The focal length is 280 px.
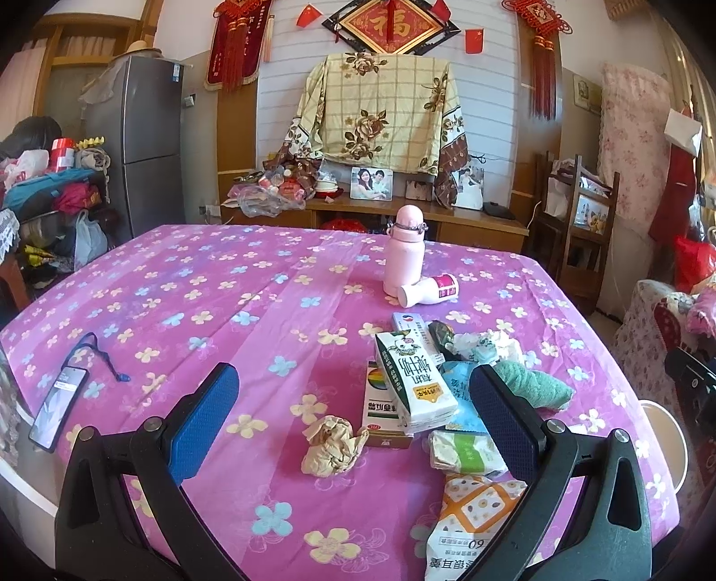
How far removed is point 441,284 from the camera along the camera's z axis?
1.553ft

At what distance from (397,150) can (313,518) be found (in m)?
1.687

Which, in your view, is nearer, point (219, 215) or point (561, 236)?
point (561, 236)

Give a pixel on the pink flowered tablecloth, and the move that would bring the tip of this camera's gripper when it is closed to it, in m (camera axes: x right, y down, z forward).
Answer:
(188,285), offset (-0.358, -0.048, 0.387)

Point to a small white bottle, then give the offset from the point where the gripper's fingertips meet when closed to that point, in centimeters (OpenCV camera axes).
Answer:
(429, 290), offset (13.1, -3.8, 34.0)

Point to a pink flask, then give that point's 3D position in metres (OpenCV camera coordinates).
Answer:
[404, 250], at (0.086, -0.071, 0.466)

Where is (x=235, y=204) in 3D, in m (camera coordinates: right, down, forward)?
(-0.682, -0.503, 1.423)

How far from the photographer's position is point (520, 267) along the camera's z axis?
0.696 m

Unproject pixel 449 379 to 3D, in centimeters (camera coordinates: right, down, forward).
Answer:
(11.3, 10.4, 30.2)

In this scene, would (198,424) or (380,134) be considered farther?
(380,134)

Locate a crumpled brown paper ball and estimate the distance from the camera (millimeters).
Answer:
(330,444), 210 millimeters

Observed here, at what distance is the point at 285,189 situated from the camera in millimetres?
1465

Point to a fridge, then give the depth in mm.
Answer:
(142, 148), 1111 mm

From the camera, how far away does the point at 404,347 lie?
0.288 m

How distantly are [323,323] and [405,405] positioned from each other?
9.04 inches

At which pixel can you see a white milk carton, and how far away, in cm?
(414,380), 24.6 cm

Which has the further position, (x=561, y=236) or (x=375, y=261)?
(x=561, y=236)

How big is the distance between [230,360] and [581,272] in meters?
1.680

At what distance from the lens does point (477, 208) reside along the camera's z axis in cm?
159.8

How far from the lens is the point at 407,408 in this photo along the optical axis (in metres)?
0.222

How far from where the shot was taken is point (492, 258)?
2.420 feet

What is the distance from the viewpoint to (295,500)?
0.188 meters

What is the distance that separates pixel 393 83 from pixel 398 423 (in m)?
1.684
